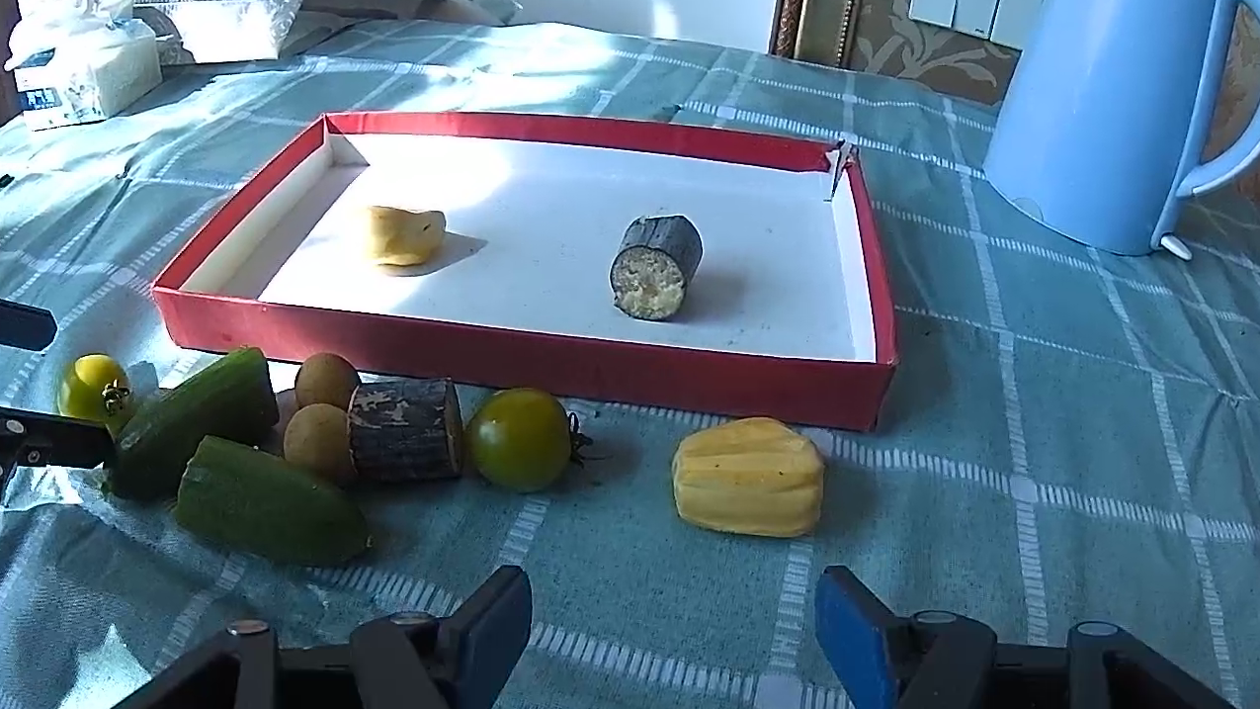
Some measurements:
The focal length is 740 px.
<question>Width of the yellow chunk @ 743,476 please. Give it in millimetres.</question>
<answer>48 millimeters</answer>
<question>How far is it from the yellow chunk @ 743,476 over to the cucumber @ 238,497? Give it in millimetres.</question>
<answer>161 millimeters</answer>
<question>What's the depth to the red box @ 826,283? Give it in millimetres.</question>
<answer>350 millimeters</answer>
